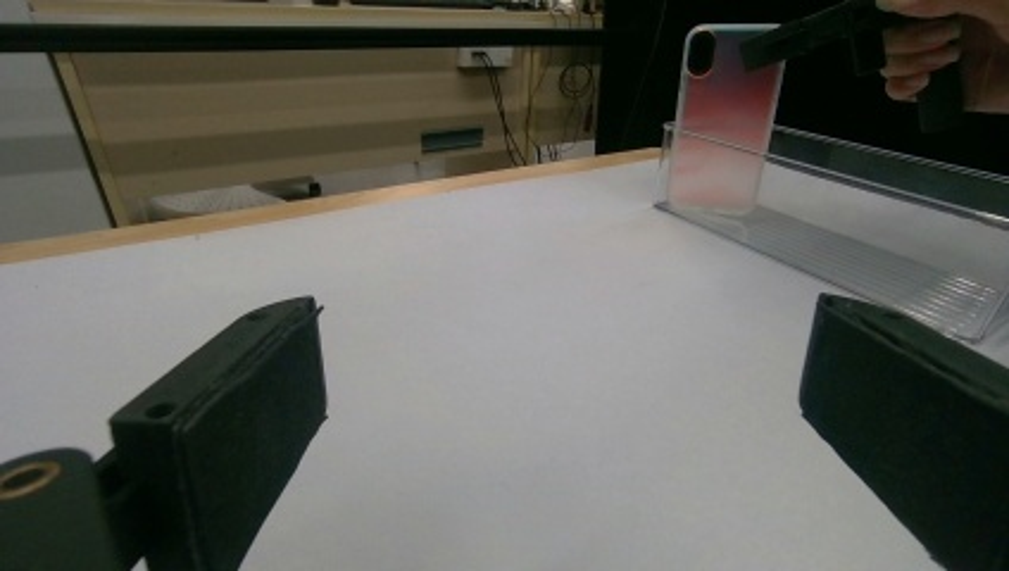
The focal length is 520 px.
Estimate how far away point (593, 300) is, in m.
0.320
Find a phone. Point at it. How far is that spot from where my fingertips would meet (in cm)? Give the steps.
Where the fingertips would meet: at (549, 319), depth ≈ 11.4 cm
Phone: at (719, 136), depth ≈ 41.8 cm
Ahead = object depth - fingertip depth = 41.8 - 11.4 = 30.4 cm
Right of the fingertips ≈ 16.5 cm
Down from the fingertips ≈ -12.9 cm
Total distance = √(ahead² + right² + down²) = √(30.4² + 16.5² + (-12.9)²) = 36.9 cm
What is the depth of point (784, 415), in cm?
23.7
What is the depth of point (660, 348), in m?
0.279
